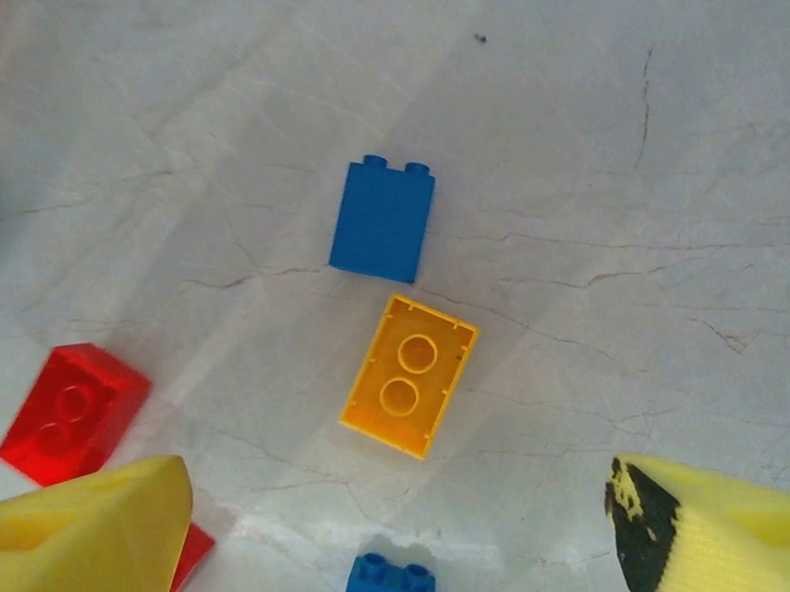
Q1. Compared with 2.3 inches, is the yellow lego at 421,345 narrower? Write 1 for yes and 0 for no.
A1. 1

Q2. Is the blue lego at 385,206 narrow enough for a parallel gripper with a 0.7 inches stroke? Write 1 for yes and 0 for no.
A2. 0

Q3. Which way, up or down in the image, would the yellow lego at 421,345 have to slide to end up at the blue lego at 385,206?
A3. Up

